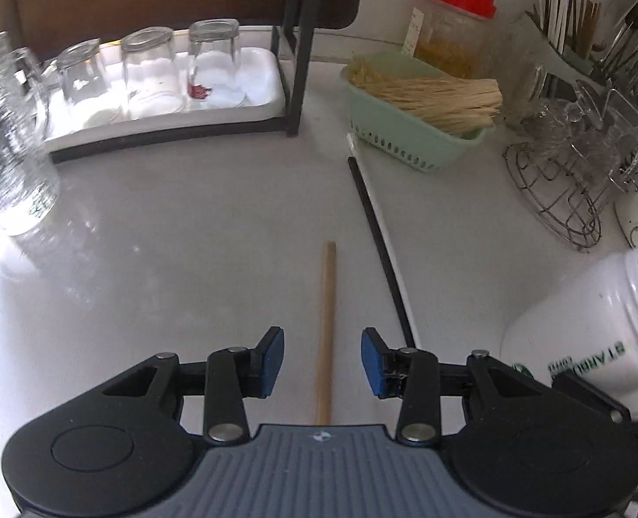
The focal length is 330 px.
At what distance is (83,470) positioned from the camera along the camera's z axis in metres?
0.038

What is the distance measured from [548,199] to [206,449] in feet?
1.365

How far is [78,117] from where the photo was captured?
0.813 ft

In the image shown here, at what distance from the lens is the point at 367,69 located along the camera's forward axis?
280mm

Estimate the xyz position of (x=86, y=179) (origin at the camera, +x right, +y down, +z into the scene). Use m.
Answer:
(-0.207, -0.071, 0.232)

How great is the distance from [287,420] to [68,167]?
291 mm

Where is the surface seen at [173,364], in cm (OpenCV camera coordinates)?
(-4.3, 3.1, 8.7)

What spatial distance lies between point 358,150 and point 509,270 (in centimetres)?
17.5

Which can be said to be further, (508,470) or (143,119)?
(143,119)

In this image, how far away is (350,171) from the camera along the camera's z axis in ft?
0.922

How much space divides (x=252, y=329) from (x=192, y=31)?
25.8 centimetres

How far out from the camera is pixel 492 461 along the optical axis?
4.6cm

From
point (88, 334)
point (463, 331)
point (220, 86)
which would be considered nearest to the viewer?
point (88, 334)

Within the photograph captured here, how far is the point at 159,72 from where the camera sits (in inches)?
10.01

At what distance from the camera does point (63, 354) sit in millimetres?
160

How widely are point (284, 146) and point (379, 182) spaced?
9.2cm

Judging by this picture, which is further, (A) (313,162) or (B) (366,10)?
(B) (366,10)

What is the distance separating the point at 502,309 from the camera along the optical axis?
23.3 centimetres

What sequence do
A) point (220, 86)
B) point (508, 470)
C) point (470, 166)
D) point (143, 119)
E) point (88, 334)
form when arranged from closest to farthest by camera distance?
point (508, 470)
point (88, 334)
point (143, 119)
point (220, 86)
point (470, 166)

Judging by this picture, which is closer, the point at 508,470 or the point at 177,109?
the point at 508,470

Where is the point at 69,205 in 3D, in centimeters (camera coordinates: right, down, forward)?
(-21.2, -4.6, 21.7)

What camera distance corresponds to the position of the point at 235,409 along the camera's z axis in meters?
0.067

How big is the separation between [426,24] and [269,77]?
0.623 feet
